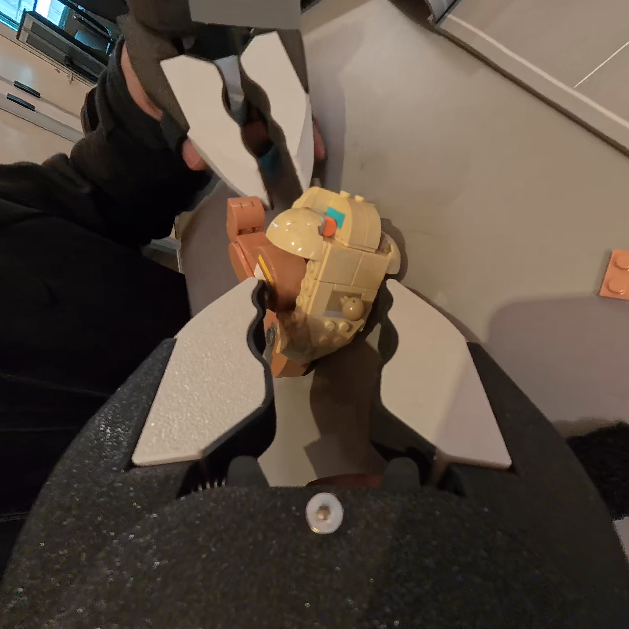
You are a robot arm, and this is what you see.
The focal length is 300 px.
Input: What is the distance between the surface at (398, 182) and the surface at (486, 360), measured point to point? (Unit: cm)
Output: 12.0 cm
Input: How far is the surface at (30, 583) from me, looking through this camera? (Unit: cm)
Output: 4.8 cm
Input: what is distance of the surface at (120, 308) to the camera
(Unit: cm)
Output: 27.8 cm
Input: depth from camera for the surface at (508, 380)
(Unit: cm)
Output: 7.9 cm
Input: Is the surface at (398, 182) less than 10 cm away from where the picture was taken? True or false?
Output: false
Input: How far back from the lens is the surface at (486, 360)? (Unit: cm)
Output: 8.5 cm
